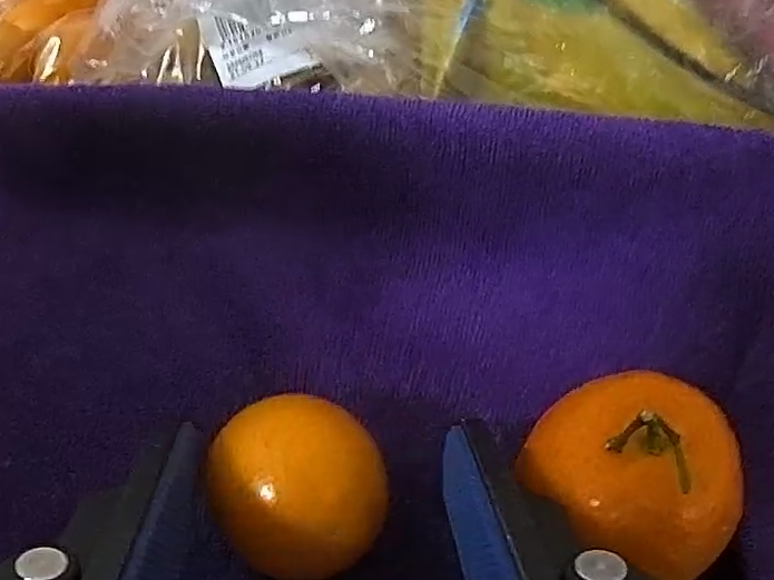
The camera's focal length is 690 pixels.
Input: Counting sideways only, which of the large orange @ (638,455) or the round orange @ (292,475) sits farther from the left side of the frame?
Output: the large orange
Input: If the camera were level and pointing due north, would the large orange @ (638,455) be toward the east or west?
Output: east
Input: Looking at a transparency of this image from its reverse side, is the purple cloth @ (99,269) to the left or right?
Output: right
